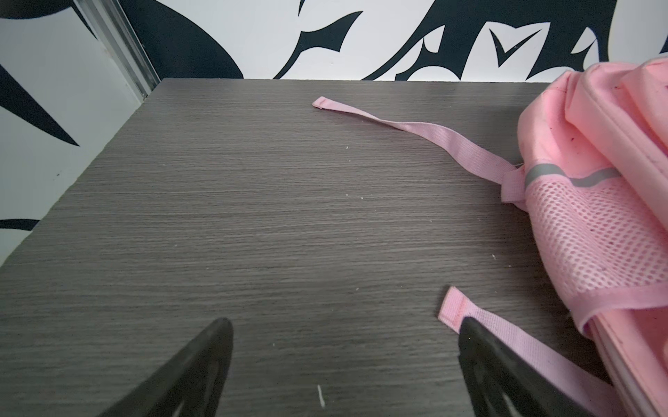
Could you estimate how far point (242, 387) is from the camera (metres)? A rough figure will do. Around 0.14 metres.
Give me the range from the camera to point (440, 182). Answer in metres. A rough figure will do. Roughly 0.24 metres.
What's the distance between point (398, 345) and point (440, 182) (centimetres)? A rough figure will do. That's roughly 15 centimetres.
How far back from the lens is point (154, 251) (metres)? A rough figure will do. It's roughly 0.19 metres from the lens.
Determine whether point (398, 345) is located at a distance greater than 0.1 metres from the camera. yes
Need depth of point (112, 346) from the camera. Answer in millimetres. About 147 millimetres.
